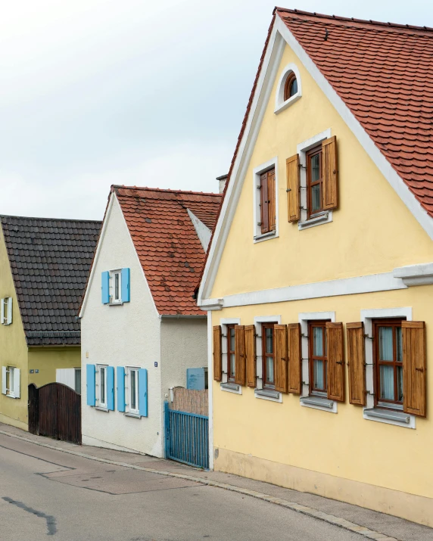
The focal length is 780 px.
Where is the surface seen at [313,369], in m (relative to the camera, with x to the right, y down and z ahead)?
(1.56, 1.60, 12.62)

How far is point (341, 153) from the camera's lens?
11.6m

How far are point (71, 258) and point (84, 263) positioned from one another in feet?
1.82

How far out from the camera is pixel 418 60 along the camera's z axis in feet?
42.9

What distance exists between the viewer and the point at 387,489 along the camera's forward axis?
10.4 m

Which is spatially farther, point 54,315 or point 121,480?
point 54,315

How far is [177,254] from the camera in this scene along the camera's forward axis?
20.6 m

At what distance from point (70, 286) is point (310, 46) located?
1941 centimetres

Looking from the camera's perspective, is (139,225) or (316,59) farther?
(139,225)

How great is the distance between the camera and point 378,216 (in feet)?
34.8

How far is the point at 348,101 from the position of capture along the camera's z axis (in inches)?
443

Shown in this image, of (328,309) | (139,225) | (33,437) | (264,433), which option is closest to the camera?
(328,309)

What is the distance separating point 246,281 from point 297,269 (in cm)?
217

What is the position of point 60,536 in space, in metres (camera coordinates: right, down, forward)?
(-1.96, 3.34, 9.80)

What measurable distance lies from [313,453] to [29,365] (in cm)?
1776

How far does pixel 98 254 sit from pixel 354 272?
13.2 m

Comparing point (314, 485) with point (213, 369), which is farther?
point (213, 369)

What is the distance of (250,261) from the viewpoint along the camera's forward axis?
14852 millimetres

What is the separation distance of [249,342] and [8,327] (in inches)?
694

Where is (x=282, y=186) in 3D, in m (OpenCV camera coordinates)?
(1.15, -1.46, 13.55)

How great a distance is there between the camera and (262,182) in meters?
14.6

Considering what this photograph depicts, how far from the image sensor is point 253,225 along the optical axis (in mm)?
14711

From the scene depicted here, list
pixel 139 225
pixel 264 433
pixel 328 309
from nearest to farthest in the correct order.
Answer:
pixel 328 309 < pixel 264 433 < pixel 139 225
